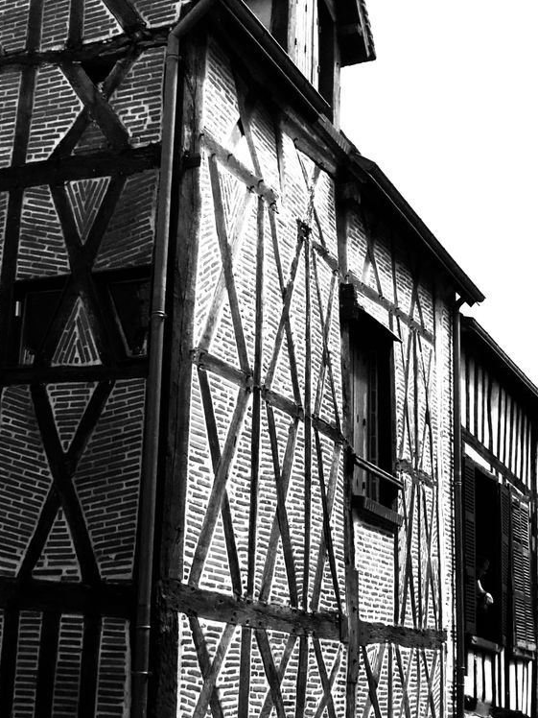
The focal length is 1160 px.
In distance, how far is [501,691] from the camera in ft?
40.0

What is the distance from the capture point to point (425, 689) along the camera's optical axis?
1004cm

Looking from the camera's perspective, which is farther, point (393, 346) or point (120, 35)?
point (393, 346)

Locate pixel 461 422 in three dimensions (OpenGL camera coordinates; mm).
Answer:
(1920, -635, -11648)

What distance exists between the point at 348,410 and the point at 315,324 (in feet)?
2.74

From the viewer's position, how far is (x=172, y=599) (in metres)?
6.28

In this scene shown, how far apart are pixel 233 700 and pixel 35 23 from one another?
462cm

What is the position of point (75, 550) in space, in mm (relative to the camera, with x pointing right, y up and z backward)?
(-1088, -1074, -6476)

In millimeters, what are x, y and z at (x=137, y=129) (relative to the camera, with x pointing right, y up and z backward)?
(-811, 1419, -7109)

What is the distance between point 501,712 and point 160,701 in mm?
6964

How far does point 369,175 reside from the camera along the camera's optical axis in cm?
937

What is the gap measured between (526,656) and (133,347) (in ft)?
25.9

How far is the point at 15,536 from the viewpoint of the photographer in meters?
6.66

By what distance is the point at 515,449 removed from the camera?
44.9ft

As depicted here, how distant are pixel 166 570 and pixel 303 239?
122 inches

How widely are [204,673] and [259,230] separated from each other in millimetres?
2951

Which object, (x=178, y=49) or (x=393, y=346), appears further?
(x=393, y=346)

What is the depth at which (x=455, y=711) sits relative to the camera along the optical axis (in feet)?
35.2

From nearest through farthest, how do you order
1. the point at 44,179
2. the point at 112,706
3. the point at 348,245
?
the point at 112,706, the point at 44,179, the point at 348,245

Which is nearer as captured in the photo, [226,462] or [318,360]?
[226,462]

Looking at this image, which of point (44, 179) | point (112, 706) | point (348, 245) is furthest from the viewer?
point (348, 245)

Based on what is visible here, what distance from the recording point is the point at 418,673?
9.89 metres

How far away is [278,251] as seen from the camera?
8047mm
